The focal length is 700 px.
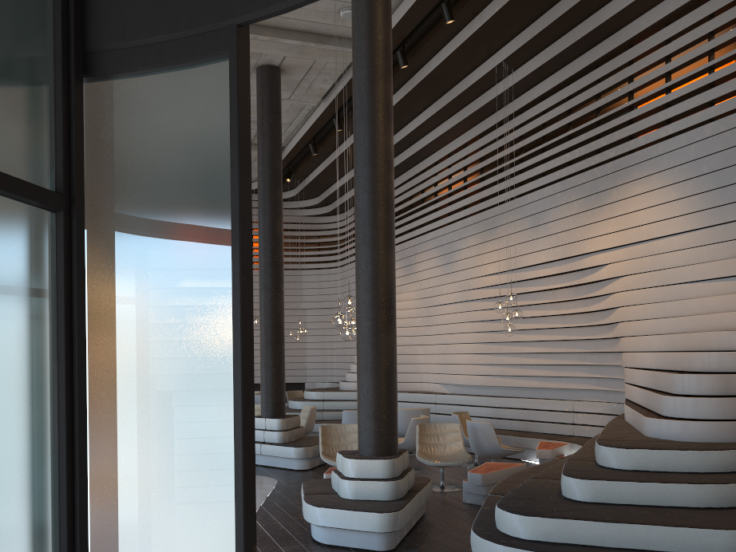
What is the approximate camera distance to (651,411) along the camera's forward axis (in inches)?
254

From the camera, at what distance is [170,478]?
1.78 meters

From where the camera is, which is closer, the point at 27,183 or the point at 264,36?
the point at 27,183

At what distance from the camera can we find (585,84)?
9360 mm

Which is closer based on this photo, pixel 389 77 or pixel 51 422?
pixel 51 422

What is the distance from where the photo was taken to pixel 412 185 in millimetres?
14601

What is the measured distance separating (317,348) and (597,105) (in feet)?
37.0

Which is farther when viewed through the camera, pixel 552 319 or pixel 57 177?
pixel 552 319

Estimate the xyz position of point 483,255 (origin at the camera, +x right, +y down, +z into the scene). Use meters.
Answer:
(1.87, -0.32, 11.50)

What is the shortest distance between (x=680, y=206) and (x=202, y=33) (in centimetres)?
687

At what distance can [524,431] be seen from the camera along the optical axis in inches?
431

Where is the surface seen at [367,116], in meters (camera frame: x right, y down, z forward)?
(0.00, -1.44, 6.58)

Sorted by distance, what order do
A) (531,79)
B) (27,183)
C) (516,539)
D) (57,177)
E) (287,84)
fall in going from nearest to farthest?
(27,183), (57,177), (516,539), (531,79), (287,84)

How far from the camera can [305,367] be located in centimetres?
1870

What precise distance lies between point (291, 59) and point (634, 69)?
4853 mm

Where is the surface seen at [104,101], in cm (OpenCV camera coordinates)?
(-70, -46, 194)

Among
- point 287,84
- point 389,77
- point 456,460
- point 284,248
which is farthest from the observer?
point 284,248

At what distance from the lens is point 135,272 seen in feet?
6.13

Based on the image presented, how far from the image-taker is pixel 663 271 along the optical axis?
305 inches

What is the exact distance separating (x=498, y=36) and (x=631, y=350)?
4450mm

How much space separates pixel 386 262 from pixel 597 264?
3.62 m

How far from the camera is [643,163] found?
816 centimetres

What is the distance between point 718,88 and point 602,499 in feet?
15.0
